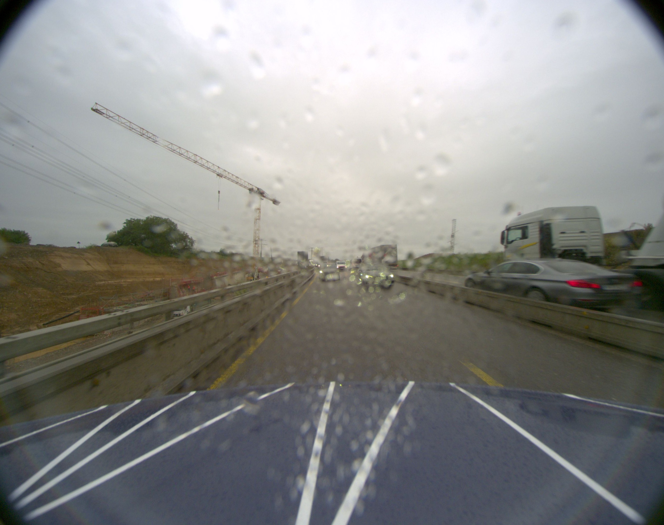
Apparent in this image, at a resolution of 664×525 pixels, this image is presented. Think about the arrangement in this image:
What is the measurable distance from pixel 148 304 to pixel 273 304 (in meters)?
47.2

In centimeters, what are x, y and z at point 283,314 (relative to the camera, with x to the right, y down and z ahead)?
(-163, 162, 769)

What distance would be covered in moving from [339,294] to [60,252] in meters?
79.1

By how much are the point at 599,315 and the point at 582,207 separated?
17.1 ft

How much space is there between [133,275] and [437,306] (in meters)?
88.7

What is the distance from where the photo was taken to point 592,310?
196 inches

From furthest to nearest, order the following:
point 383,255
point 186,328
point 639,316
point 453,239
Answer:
point 453,239, point 383,255, point 639,316, point 186,328

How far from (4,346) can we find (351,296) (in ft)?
134

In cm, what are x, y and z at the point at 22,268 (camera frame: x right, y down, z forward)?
(-6066, 58, 4556)

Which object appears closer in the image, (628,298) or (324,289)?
(628,298)

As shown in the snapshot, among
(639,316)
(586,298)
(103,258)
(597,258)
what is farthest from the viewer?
(103,258)

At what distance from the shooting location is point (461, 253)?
3983cm

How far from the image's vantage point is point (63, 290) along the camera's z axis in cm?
4729

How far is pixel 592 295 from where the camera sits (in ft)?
16.3

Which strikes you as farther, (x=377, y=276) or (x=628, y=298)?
(x=377, y=276)

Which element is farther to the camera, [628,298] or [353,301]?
[353,301]

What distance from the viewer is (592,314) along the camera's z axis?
4.97 m

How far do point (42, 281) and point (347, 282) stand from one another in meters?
65.1

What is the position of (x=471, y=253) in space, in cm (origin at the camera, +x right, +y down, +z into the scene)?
(2194, -181, 3701)

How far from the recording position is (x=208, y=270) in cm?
7899

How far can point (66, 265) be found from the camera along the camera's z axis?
53687mm

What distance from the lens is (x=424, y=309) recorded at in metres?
7.80

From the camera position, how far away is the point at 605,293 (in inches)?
192
